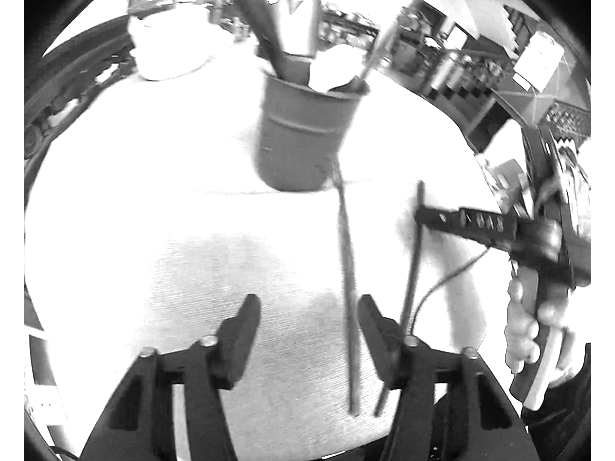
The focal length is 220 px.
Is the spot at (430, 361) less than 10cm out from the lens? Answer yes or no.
Yes
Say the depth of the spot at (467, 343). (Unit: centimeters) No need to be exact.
16
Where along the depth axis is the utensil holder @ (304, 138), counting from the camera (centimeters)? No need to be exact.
14
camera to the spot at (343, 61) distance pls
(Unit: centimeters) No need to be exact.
13
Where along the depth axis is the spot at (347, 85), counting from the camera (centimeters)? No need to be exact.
14
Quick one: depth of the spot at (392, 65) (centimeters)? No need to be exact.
308
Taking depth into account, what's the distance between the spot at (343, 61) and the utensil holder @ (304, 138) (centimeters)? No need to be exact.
9
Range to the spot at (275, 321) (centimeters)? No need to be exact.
14
